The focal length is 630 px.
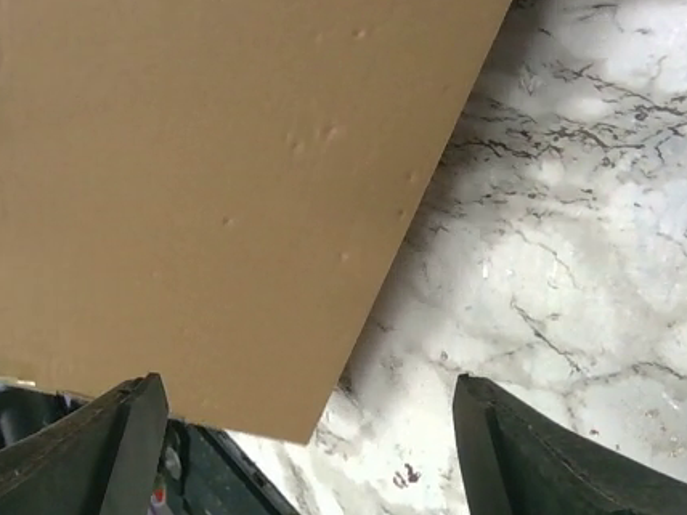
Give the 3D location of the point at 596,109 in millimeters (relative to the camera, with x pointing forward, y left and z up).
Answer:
(201, -79, 46)

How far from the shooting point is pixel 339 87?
0.649 feet

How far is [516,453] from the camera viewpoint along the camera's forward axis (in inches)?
3.96

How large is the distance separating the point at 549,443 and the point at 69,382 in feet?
0.705

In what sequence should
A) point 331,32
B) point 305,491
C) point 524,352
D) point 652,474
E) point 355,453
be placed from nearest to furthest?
point 652,474, point 331,32, point 524,352, point 355,453, point 305,491

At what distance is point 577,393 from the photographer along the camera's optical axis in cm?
21.8

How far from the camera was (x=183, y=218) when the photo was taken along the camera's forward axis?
221 millimetres

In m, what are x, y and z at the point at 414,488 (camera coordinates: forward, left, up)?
(0.296, -0.034, -0.111)

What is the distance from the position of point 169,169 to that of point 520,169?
0.121 meters

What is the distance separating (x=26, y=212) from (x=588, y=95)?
0.189 m

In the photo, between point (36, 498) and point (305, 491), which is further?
point (305, 491)

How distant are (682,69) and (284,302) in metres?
0.150

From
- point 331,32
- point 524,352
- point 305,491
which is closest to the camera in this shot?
point 331,32

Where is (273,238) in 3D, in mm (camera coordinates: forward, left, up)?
(227, 25, 7)

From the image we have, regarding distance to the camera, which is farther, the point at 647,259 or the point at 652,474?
the point at 647,259

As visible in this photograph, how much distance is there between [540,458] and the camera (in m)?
0.090

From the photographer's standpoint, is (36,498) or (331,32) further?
(331,32)

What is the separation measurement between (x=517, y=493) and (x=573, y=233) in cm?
13.1

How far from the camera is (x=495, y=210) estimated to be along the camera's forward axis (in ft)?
0.779

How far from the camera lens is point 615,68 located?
0.194 meters

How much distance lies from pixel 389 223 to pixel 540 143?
58 millimetres

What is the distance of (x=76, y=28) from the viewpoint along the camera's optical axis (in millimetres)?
187

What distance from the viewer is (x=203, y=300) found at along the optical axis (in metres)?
0.240
